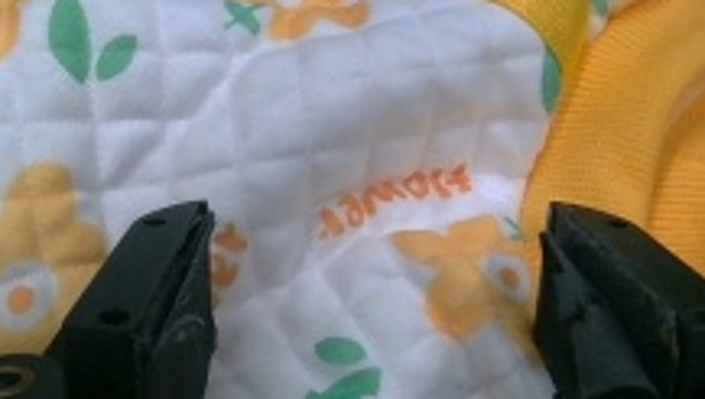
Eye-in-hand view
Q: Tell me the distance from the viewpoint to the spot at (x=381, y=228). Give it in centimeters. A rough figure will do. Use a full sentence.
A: The depth of the spot at (x=381, y=228) is 12 centimeters.
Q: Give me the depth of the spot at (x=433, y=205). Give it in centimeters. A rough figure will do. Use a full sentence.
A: The spot at (x=433, y=205) has a depth from the camera of 12 centimeters.
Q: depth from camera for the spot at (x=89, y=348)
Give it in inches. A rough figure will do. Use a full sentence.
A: The camera sees the spot at (x=89, y=348) at a depth of 3 inches.
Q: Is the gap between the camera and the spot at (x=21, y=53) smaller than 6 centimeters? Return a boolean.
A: false
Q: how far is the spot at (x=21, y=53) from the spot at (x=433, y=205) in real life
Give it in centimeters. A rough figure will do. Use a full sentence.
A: The distance of the spot at (x=433, y=205) from the spot at (x=21, y=53) is about 7 centimeters.
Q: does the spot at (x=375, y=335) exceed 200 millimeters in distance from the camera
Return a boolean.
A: false
